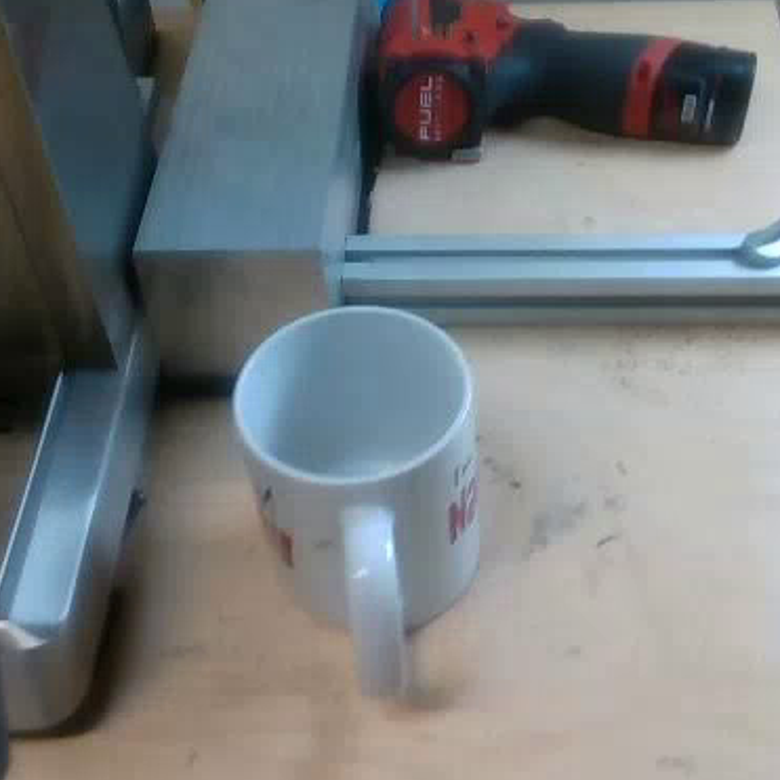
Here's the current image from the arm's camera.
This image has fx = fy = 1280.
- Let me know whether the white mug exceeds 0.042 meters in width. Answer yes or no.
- Yes
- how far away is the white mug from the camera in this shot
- 0.486 meters
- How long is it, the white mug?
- 0.134 meters
